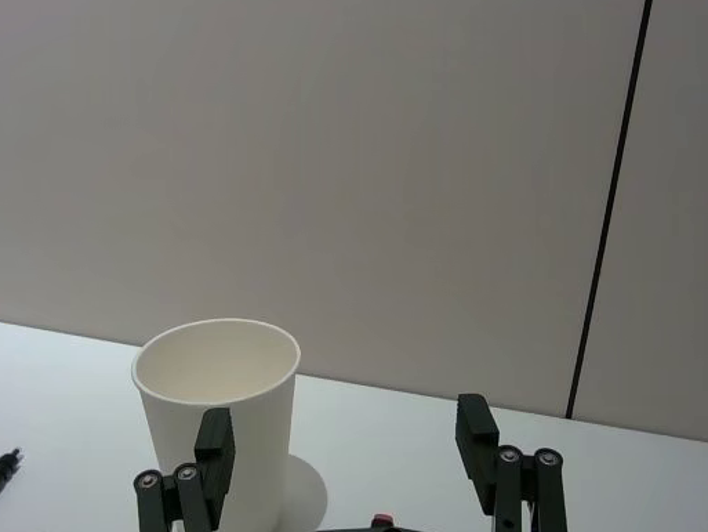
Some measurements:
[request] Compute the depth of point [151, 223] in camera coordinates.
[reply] That's 0.457 meters.
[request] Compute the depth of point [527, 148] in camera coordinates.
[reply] That's 0.359 meters.
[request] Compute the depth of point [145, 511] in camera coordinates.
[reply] That's 0.122 meters.
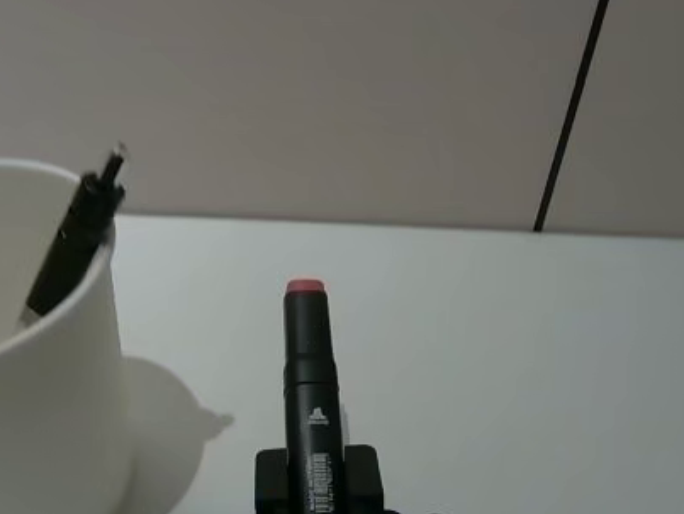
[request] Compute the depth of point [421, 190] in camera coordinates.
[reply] That's 0.342 meters.
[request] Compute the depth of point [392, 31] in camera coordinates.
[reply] That's 0.288 meters.
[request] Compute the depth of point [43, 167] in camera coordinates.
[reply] That's 0.189 meters.
